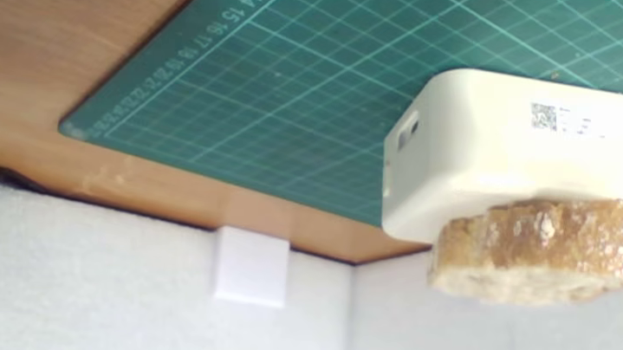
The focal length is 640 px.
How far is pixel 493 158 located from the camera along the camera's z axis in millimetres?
310

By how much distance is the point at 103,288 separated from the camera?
58.0 centimetres

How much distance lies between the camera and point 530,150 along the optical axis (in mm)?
314

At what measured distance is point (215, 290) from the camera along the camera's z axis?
0.635m

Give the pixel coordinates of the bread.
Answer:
(547, 249)

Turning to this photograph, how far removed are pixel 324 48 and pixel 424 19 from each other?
0.054 meters

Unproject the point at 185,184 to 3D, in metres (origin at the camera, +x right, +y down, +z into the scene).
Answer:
(-0.105, 0.008, 0.542)

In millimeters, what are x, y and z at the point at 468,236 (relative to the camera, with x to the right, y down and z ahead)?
(85, 33, 345)

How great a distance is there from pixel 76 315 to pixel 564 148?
0.429 meters

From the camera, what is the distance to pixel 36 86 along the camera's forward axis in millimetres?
395

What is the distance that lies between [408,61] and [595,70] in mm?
95

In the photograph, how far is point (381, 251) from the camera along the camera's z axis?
0.687 metres

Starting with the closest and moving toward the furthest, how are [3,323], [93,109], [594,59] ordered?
[594,59] → [93,109] → [3,323]

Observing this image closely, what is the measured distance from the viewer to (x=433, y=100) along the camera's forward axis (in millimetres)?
334

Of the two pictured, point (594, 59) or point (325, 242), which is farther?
point (325, 242)

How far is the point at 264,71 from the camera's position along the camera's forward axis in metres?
0.351

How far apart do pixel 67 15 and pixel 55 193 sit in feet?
0.963

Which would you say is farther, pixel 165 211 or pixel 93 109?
pixel 165 211
